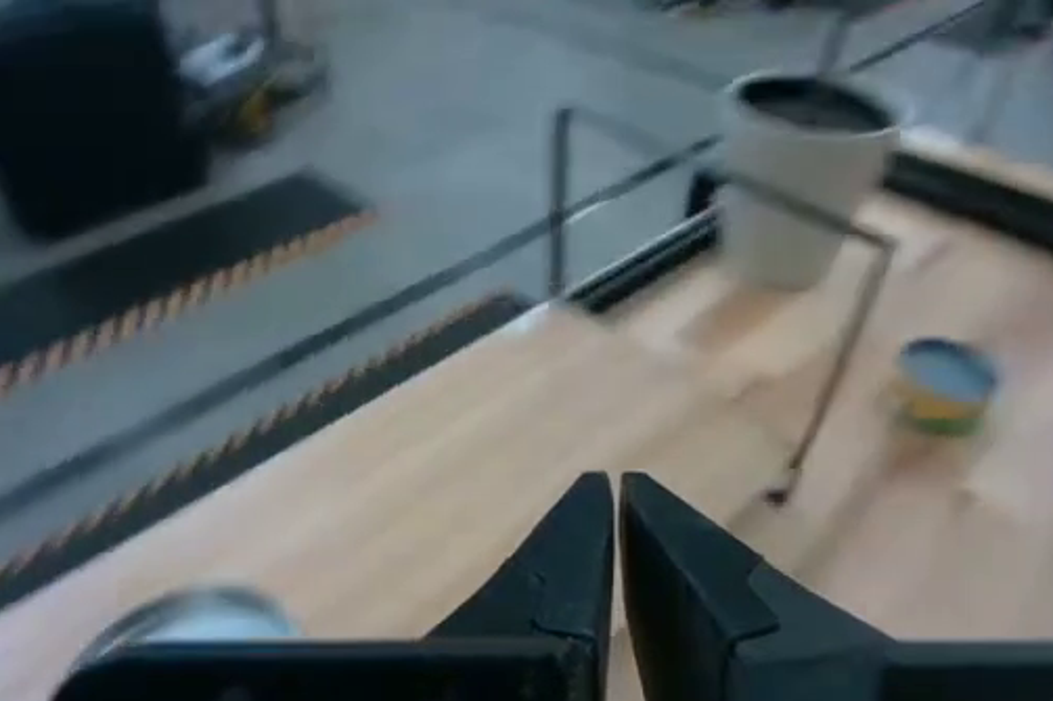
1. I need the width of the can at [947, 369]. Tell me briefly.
The can at [947, 369] is roughly 6.1 cm across.
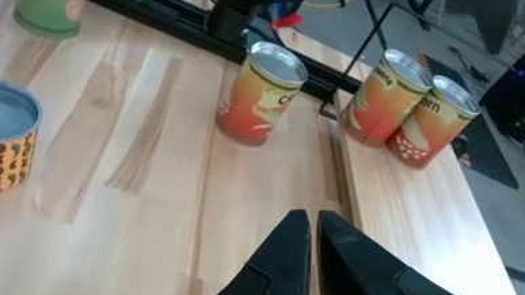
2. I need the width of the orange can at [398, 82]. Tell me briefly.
The orange can at [398, 82] is roughly 6.2 cm across.
